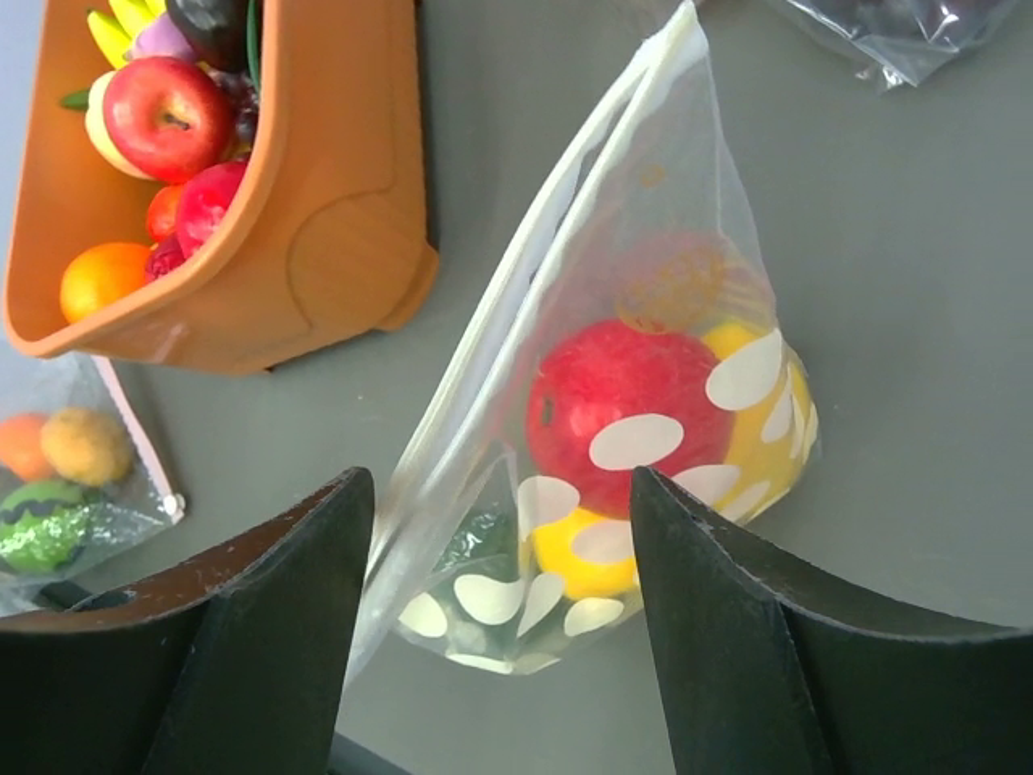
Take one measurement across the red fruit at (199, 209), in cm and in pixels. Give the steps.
True span ~ 5.0 cm
Opposite edges: (180, 245), (224, 164)
Apparent span = sqrt((224 - 180)**2 + (245 - 164)**2) = 92 px
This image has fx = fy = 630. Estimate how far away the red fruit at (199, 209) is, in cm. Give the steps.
Depth = focal length * true span / apparent span = 630 * 5.0 / 92 = 34.2 cm
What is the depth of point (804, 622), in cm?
6.5
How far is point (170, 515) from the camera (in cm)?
54.4
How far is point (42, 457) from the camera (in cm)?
57.9
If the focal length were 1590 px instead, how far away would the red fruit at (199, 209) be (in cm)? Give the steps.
Depth = focal length * true span / apparent span = 1590 * 5.0 / 92 = 86.4 cm
